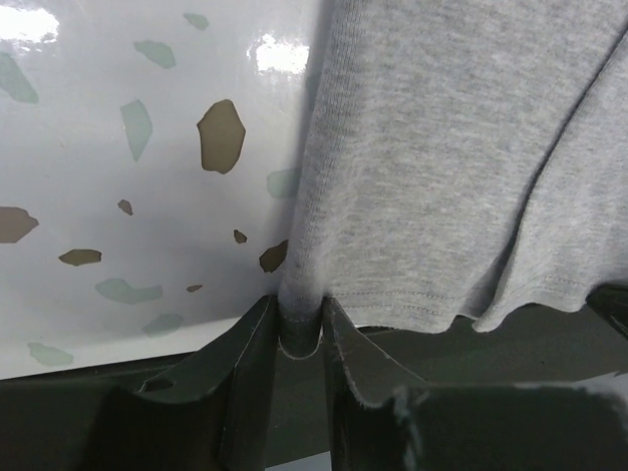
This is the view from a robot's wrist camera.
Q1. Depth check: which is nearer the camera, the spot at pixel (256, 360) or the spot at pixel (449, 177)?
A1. The spot at pixel (256, 360).

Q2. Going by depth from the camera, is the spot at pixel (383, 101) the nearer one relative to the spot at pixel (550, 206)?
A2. Yes.

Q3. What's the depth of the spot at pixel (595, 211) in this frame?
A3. 6.7 in.

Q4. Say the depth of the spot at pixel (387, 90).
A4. 4.1 in.

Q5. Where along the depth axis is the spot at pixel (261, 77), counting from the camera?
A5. 3.8 in.

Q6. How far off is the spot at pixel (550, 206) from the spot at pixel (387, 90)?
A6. 3.7 in.

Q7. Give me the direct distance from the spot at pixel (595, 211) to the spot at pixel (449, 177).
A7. 3.5 in.

